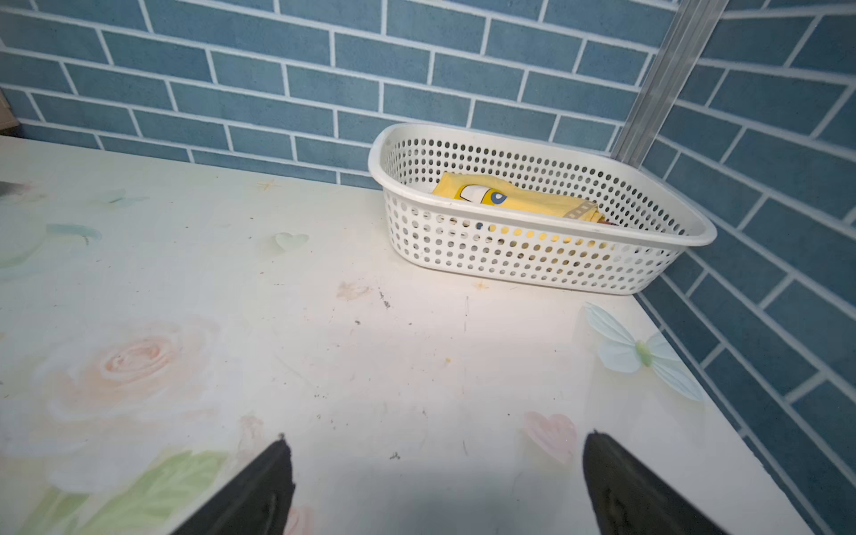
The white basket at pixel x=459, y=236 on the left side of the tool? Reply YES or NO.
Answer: NO.
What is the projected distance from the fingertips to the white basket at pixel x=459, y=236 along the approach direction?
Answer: 0.205 meters.
